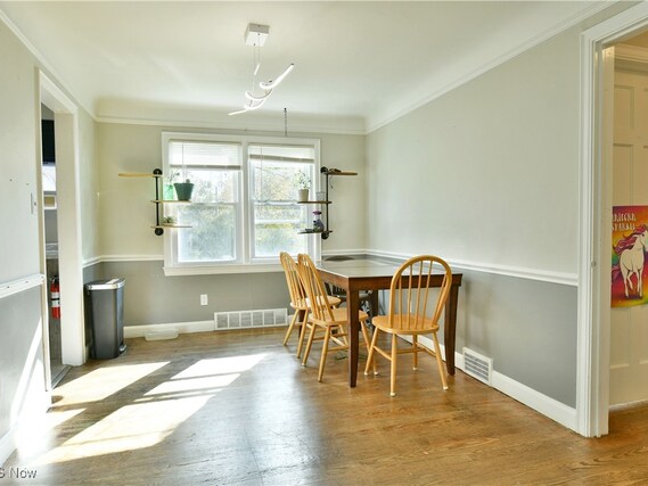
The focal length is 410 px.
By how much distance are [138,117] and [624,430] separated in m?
4.72

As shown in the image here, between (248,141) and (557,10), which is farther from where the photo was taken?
(248,141)

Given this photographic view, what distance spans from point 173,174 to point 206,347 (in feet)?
5.94

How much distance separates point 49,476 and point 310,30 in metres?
2.81

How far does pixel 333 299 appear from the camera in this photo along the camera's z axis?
142 inches

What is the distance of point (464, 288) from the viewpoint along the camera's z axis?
10.4 feet

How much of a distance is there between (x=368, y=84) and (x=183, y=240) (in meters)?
2.47

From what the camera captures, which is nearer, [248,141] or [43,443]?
[43,443]

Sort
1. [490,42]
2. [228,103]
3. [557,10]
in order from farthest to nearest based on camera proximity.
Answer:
1. [228,103]
2. [490,42]
3. [557,10]

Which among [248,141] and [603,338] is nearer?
[603,338]

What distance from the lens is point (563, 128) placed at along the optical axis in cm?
227

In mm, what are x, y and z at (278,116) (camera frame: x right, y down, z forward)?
(-509, -1419, 4621)

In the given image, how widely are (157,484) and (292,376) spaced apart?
136cm

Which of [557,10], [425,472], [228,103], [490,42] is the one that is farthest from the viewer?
[228,103]

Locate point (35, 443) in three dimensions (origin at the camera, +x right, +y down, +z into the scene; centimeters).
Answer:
(-150, 104, 218)

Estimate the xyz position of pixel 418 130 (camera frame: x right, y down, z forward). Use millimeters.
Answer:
(879, -1047, 3778)

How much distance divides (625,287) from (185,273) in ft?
12.6

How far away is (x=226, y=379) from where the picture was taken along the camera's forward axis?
10.0 feet

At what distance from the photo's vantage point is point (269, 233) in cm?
470

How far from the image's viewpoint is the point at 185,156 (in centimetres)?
442

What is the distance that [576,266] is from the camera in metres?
2.19

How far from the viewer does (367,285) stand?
2.89 metres

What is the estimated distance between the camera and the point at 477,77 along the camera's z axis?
2982mm
